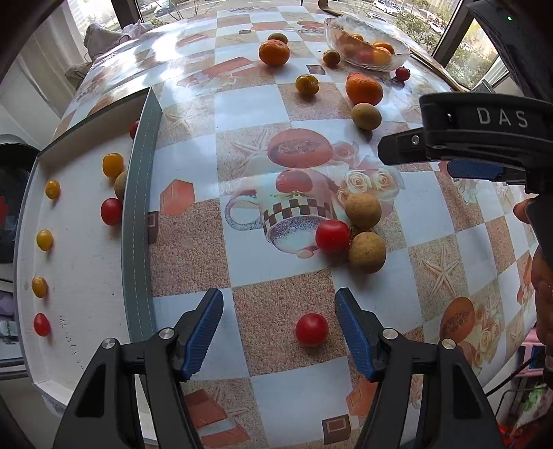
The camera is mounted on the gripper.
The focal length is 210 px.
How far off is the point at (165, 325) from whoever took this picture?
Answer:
0.123m
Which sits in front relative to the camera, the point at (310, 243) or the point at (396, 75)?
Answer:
The point at (310, 243)
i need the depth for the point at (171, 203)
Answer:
0.145m
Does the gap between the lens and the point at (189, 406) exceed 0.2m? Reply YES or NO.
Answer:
NO
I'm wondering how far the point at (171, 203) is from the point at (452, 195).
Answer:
0.253m
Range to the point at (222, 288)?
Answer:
0.131m
